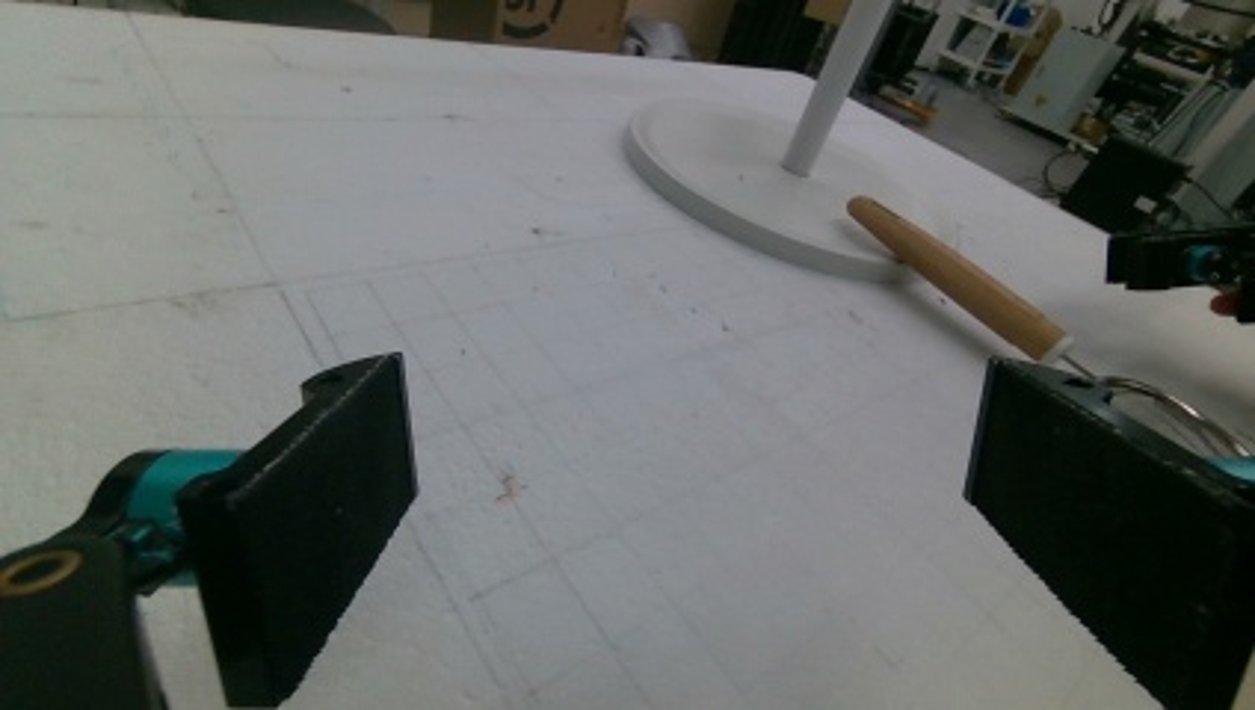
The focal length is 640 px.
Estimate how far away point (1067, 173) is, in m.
3.375
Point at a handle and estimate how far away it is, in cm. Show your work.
Location: (978, 291)
Endpoints: (853, 198), (1061, 354)
Apparent size = √((1061 − 853)² + (354 − 198)²) = 260 px
Real size ≈ 12.7 cm
Distance = focal length × real size / apparent size = 640 × 12.7 / 260 = 31.3 cm
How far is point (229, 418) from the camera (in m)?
0.154
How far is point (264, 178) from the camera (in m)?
0.246
